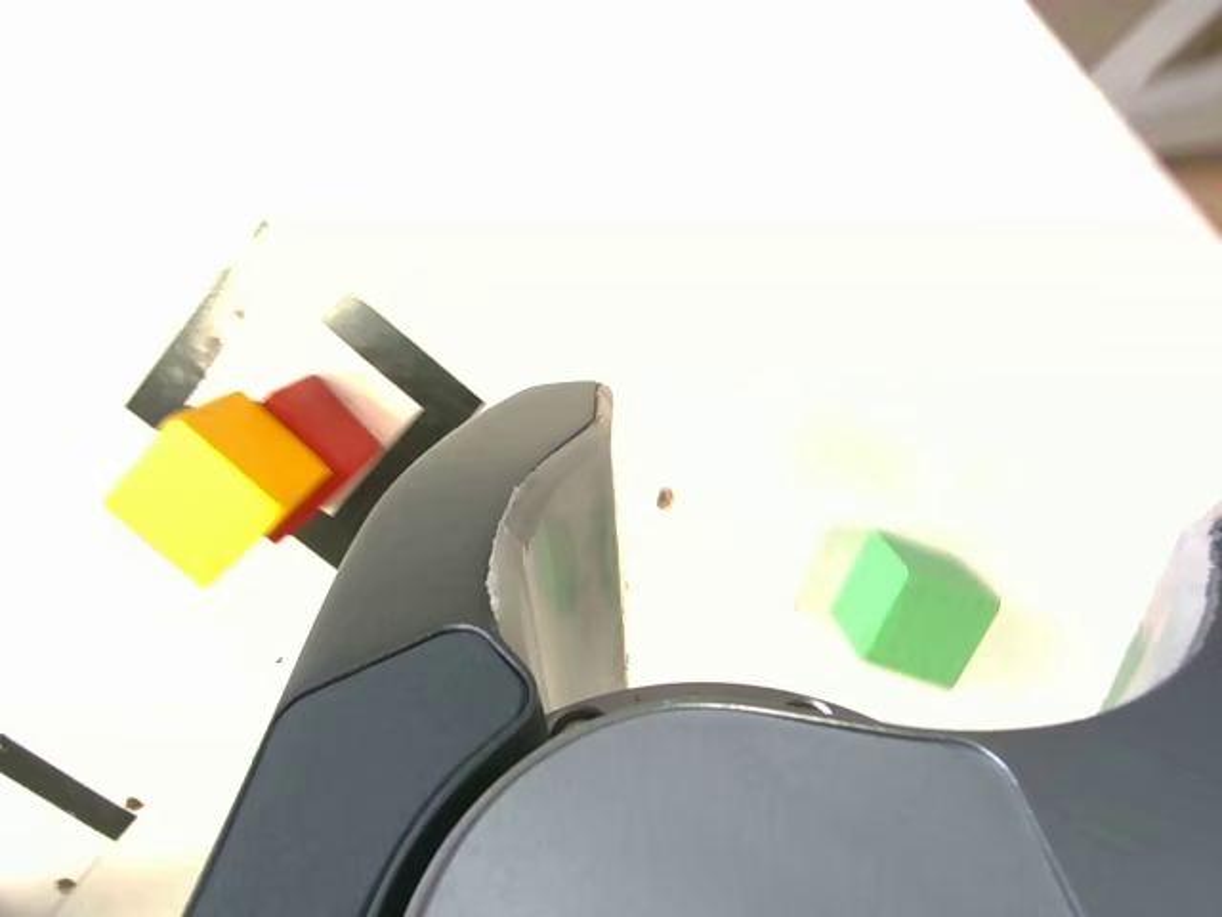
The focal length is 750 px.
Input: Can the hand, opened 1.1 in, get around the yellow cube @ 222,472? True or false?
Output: false
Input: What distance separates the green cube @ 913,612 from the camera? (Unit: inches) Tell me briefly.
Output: The green cube @ 913,612 appears at a camera distance of 10.8 in.
